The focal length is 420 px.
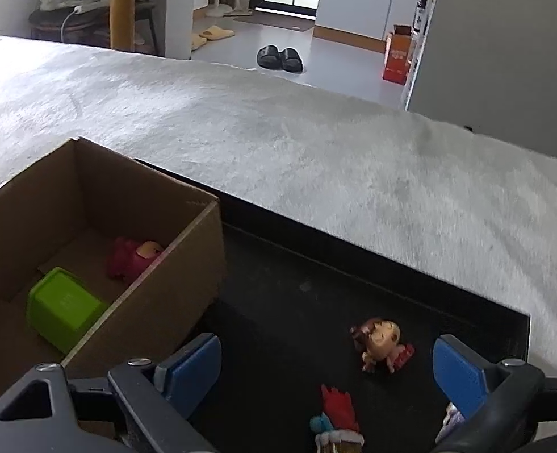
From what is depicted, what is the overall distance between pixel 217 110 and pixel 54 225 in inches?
14.84

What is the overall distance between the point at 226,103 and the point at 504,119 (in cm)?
131.1

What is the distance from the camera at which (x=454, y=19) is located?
1.35m

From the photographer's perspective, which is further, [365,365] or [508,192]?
[508,192]

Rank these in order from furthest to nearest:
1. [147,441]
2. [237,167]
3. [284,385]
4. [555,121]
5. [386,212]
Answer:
[555,121]
[237,167]
[386,212]
[284,385]
[147,441]

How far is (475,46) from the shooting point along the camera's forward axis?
4.526 feet

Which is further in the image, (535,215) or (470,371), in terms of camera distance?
(535,215)

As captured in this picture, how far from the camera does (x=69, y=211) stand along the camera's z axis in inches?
13.80

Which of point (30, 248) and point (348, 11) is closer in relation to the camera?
point (30, 248)

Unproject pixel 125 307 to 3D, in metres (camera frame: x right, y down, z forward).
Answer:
(-0.085, 0.043, 0.217)

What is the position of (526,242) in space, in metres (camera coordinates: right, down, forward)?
(0.300, 0.018, 0.449)

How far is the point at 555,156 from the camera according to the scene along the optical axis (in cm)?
147.4

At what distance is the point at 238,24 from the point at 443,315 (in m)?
3.12

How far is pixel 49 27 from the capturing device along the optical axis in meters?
1.38

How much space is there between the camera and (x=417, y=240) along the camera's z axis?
0.44 metres

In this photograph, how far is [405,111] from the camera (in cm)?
70.9

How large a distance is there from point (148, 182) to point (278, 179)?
0.746 ft

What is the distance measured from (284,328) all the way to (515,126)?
158.5cm

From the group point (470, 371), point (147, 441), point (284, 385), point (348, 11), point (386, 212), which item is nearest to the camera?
point (147, 441)

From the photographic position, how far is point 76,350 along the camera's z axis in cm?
18.8

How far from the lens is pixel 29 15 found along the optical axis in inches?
56.69

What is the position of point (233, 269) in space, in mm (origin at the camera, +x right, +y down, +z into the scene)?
(-40, 38, 375)

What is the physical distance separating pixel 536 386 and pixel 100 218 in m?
0.36
